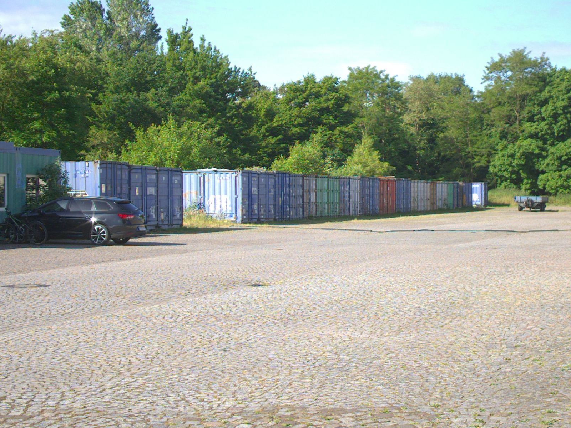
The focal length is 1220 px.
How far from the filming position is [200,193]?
194 feet

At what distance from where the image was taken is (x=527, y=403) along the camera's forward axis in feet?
28.5

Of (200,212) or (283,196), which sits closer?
(200,212)

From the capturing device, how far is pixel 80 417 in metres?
8.23

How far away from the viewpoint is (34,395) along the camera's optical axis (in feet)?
30.5

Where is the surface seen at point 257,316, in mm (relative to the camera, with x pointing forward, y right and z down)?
(15057, -344, 1251)

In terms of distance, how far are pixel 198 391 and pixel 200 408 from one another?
707 mm

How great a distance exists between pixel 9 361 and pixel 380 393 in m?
3.83

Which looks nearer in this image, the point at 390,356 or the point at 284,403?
the point at 284,403

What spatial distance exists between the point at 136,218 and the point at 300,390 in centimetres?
2719

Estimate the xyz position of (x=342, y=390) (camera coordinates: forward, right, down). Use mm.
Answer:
(9304, 436, 1330)

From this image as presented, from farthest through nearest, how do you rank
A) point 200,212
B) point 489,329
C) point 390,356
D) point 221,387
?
point 200,212 → point 489,329 → point 390,356 → point 221,387

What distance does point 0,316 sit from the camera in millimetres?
15664

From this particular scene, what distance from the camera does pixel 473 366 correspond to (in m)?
10.4

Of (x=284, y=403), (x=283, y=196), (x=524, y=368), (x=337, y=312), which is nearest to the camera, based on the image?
(x=284, y=403)

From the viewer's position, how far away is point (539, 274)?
2141 cm

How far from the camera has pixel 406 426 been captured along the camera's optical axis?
25.8 ft

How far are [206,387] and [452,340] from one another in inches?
125

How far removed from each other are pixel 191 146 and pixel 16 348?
189 feet

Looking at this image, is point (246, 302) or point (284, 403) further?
point (246, 302)

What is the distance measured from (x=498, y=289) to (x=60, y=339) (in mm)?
7730

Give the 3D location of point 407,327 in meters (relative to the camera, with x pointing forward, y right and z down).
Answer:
(13.30, 1.32, 1.23)

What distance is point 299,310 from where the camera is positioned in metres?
15.8
